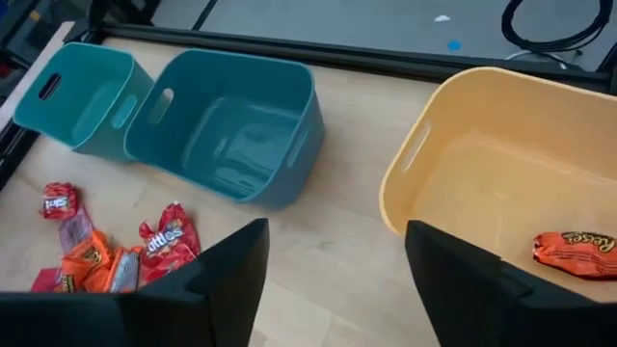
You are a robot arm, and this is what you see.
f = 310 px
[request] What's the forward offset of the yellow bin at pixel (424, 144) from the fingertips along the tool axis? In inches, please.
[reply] about 6.0 inches
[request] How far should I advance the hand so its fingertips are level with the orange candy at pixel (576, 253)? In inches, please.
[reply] about 3.1 inches
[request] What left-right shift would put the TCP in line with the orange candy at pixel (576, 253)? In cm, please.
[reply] 16.7 centimetres right
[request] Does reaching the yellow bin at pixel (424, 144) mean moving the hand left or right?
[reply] right
